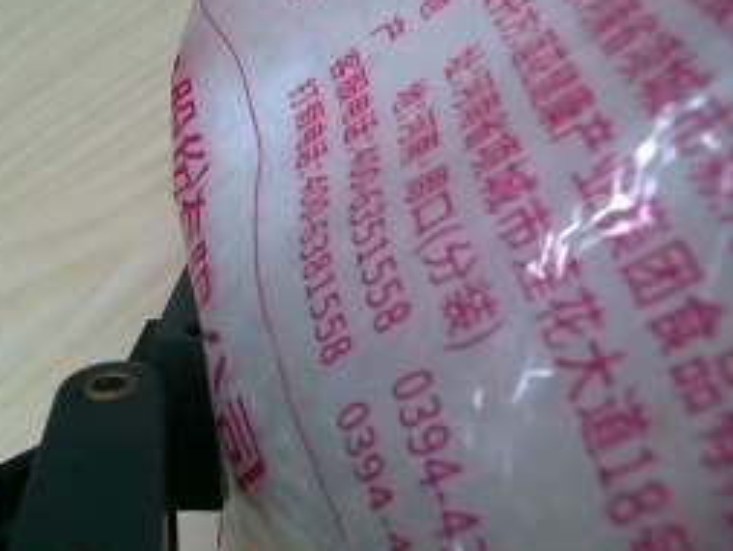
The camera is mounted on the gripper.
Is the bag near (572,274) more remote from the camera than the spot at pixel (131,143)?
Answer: no
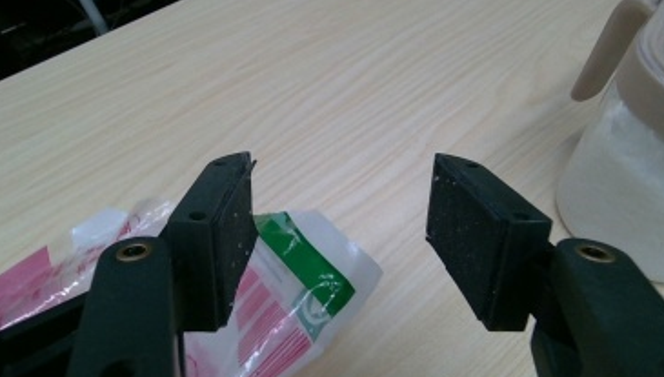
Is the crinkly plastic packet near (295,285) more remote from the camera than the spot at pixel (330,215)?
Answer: no
